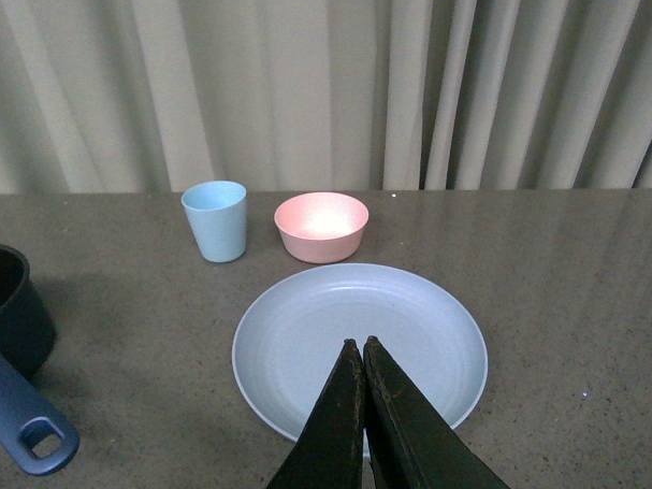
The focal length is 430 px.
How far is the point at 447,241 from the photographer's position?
56.3cm

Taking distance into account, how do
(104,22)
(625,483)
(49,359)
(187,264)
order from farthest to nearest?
(104,22) > (187,264) > (49,359) > (625,483)

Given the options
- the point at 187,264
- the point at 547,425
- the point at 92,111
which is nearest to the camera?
the point at 547,425

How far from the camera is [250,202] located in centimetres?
65.8

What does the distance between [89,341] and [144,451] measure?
0.15 metres

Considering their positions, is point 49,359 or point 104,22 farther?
point 104,22

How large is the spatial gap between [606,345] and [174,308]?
0.43 meters

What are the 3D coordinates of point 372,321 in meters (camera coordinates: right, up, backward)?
(0.046, -0.077, -0.424)

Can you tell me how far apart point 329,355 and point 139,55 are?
49.3 cm

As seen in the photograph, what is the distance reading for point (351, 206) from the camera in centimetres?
56.5

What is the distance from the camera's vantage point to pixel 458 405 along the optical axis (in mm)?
329

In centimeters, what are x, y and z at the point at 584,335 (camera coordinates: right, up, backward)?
(25.5, -9.0, -41.6)

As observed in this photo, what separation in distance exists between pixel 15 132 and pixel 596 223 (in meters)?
0.89

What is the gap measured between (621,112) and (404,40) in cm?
35.0

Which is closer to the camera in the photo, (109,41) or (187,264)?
(187,264)

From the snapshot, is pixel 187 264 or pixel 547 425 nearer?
pixel 547 425

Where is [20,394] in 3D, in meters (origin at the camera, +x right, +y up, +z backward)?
(-0.186, -0.092, -0.256)

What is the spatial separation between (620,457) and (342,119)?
0.51 meters

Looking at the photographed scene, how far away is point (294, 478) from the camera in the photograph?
5.9 centimetres

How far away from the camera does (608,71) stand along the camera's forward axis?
22.85 inches

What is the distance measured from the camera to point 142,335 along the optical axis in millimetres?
421

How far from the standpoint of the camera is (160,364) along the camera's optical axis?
38.9cm

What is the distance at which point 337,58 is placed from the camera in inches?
23.17
